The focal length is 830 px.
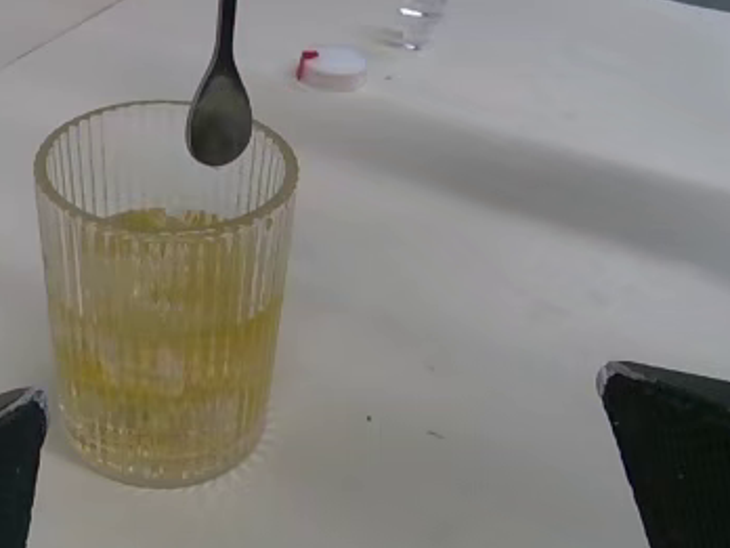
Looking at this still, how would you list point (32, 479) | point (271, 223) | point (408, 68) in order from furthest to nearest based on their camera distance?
point (408, 68) → point (271, 223) → point (32, 479)

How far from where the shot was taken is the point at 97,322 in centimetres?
21.1

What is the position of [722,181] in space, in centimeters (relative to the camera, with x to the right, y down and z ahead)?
(17.9, -4.6, 45.0)

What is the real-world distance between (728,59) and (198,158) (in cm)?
45.9

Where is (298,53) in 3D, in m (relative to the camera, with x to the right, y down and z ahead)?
(-0.041, -0.131, 0.500)

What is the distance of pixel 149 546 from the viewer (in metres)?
0.23

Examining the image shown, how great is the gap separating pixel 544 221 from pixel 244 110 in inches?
7.91

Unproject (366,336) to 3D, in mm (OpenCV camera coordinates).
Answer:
(-1, 24, 315)

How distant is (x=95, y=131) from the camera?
0.23 m

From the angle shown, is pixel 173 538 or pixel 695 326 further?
pixel 695 326

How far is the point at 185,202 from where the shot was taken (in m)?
0.25

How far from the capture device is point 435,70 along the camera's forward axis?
0.51 m

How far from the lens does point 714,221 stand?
418 mm

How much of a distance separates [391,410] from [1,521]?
0.22 meters

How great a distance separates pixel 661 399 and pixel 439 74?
1.411 feet

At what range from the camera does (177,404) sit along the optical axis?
0.764 ft

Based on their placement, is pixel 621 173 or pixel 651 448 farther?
pixel 621 173

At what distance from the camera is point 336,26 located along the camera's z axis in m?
0.54

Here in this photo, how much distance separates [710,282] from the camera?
378mm

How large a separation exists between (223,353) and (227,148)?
59 millimetres

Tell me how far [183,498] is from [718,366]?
211 millimetres

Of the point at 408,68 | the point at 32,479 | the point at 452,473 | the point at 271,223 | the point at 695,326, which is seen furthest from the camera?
the point at 408,68

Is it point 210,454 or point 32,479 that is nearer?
point 32,479
